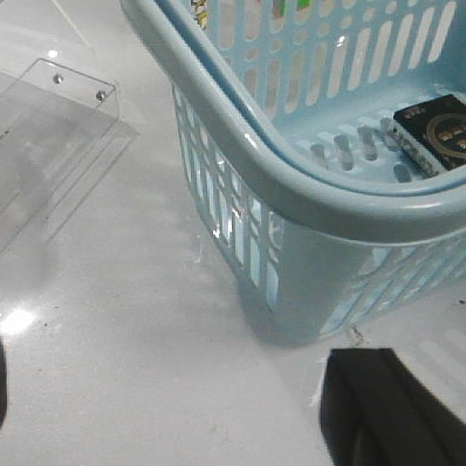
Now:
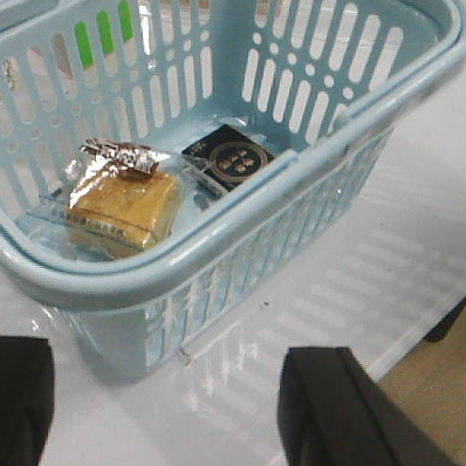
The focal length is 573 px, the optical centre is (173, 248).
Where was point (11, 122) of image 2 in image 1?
[233, 36]
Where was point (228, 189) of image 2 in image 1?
[444, 163]
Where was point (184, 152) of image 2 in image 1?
[397, 114]
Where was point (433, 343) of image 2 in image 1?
out of view
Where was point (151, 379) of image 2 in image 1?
[314, 349]
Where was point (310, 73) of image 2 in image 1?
out of view
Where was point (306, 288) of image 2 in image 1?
out of view
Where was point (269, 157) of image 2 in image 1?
out of view
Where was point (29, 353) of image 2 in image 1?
on the gripper
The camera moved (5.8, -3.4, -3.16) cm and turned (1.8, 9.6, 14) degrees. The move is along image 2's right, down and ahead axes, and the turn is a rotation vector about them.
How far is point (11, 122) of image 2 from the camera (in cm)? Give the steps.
Match in image 1: (233, 36)
Lens distortion: small
Without the rotation = (233, 36) rotated by (-1.8, -9.6, -14) degrees = (87, 59)
Parallax in x = 87 − 11 = 76 px
Pixels from centre = 87 − 173 = -86 px
Depth = (focal length × move right − pixels from centre × move ahead) / parallax = (573 × 5.8 − (-86) × (-3.16)) / 76 = (3323.4 − 271.76) / 76 = 3051.64 / 76 = 40.2 cm
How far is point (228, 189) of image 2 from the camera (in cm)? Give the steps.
Match in image 1: (444, 163)
Lens distortion: small
Without the rotation = (444, 163) rotated by (-1.8, -9.6, -14) degrees = (310, 138)
Parallax in x = 310 − 228 = 82 px
Pixels from centre = 310 − 173 = 137 px
Depth = (focal length × move right − pixels from centre × move ahead) / parallax = (573 × 5.8 − 137 × (-3.16)) / 82 = (3323.4 − (-432.92)) / 82 = 3756.32 / 82 = 45.8 cm
